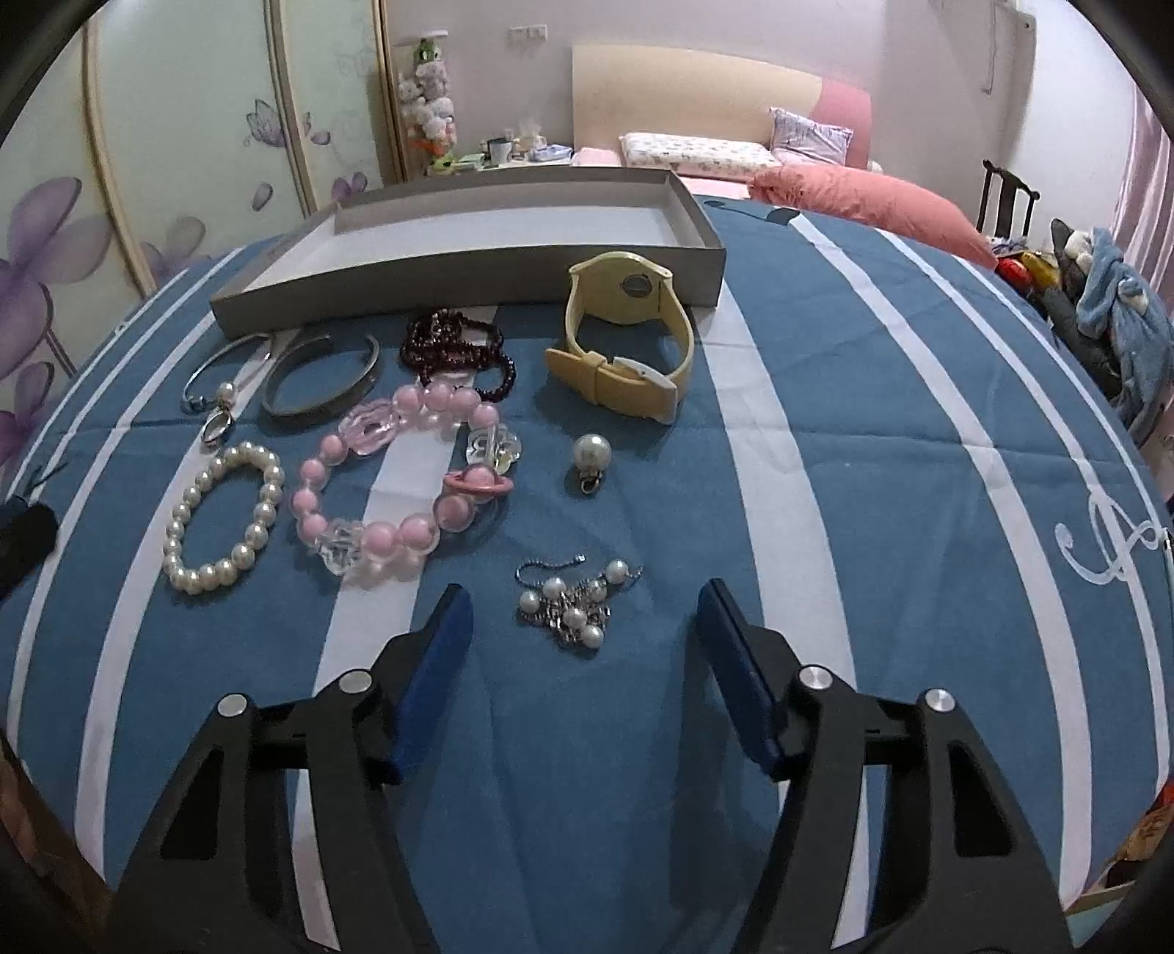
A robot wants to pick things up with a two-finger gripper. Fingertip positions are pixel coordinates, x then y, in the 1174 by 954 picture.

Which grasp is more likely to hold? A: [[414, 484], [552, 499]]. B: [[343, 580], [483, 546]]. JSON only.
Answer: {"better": "A", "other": "slips"}

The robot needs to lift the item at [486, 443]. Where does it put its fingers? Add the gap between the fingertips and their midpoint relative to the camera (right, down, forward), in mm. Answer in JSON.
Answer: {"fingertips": [[420, 471], [548, 438]], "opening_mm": 47, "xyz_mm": [-36, -8, 156]}

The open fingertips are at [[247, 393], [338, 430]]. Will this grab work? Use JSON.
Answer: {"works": false, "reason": "slips"}

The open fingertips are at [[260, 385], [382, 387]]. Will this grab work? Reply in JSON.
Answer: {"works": true}

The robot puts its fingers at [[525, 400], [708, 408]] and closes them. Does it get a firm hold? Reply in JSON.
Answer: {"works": false, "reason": "slips"}

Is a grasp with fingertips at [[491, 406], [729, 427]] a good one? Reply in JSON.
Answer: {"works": false, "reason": "slips"}

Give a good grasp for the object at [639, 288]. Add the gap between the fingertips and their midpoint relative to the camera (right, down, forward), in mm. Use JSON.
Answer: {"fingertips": [[524, 346], [713, 355]], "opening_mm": 80, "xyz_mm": [13, -53, 184]}

